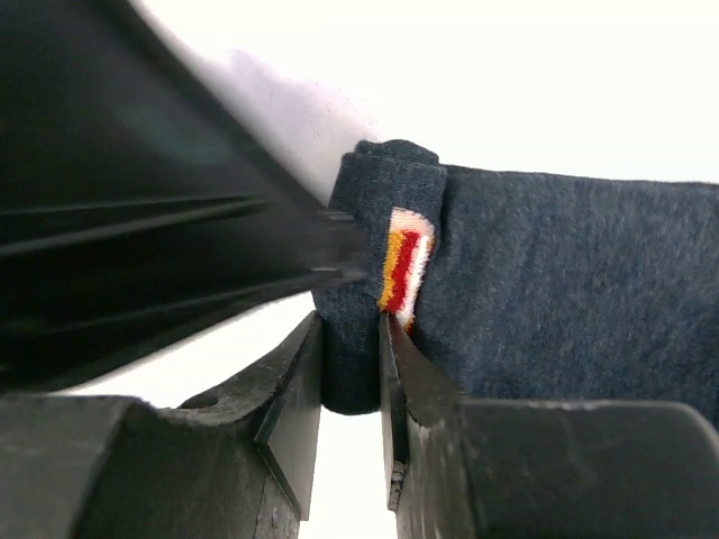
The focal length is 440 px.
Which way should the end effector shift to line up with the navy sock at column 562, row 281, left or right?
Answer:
right
